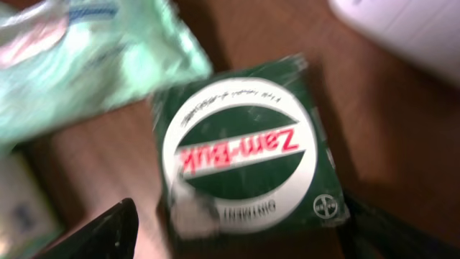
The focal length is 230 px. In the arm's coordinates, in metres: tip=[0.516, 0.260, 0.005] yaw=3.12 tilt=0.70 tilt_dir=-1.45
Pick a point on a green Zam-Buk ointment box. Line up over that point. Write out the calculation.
Green Zam-Buk ointment box: pixel (247, 144)
Spot straight below the gripper: (227, 214)
Error right in the image: about 0.008 m
Error up in the image: about 0.025 m
Image right, in the arm's axes = (cos(yaw), sin(yaw)) = (cos(3.12), sin(3.12)) = (-1.000, 0.022)
Image up, in the arm's axes = (-sin(yaw), cos(yaw)) = (-0.022, -1.000)
Move = error right * image right + error up * image up = 0.008 * (-1.000, 0.022) + 0.025 * (-0.022, -1.000) = (-0.009, -0.025) m
Target = tip + move = (0.516, 0.260) + (-0.009, -0.025) = (0.507, 0.235) m
Length of the move = sqrt((-0.009)^2 + (-0.025)^2) = 0.027 m
Lined up before the move (within 0.02 m)? 0.027 >= 0.02, so no
